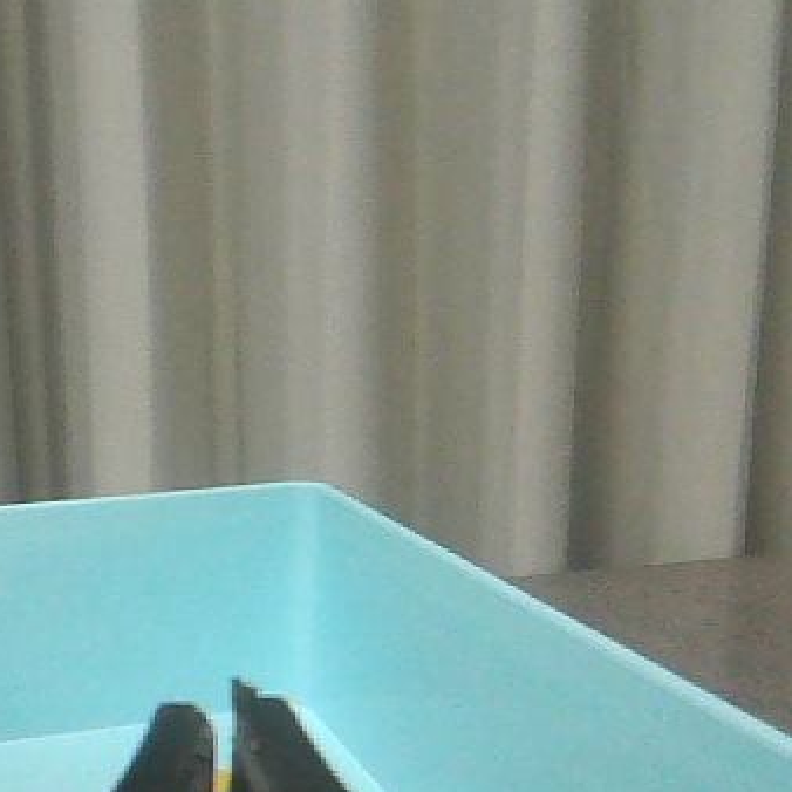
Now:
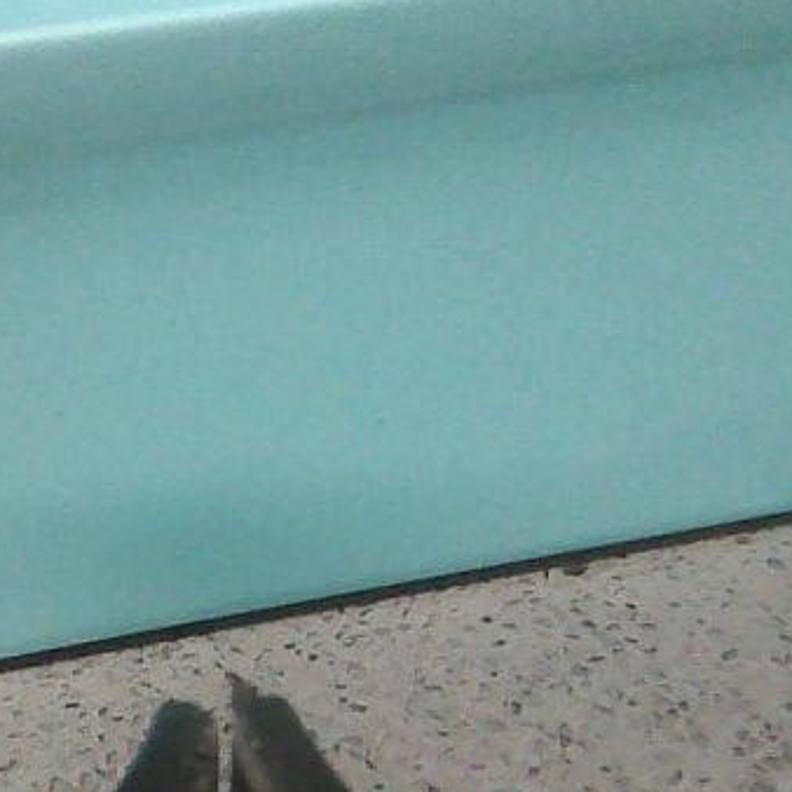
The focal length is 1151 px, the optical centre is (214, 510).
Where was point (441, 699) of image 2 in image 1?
out of view
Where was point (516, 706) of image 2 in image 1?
out of view
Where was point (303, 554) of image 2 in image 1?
out of view
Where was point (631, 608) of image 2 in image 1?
out of view
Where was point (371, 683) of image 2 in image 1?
out of view
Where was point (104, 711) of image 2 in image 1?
out of view
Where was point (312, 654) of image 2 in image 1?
out of view
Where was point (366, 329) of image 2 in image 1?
out of view
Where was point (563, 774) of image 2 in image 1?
out of view
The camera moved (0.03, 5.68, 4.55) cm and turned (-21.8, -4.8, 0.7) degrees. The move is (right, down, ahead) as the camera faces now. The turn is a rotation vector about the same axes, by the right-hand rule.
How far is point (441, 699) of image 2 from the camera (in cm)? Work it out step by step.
In image 1: out of view, so can't triangulate
Estimated depth ≈ 18.3 cm
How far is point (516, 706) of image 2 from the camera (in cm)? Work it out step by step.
In image 1: out of view, so can't triangulate
Estimated depth ≈ 18.1 cm
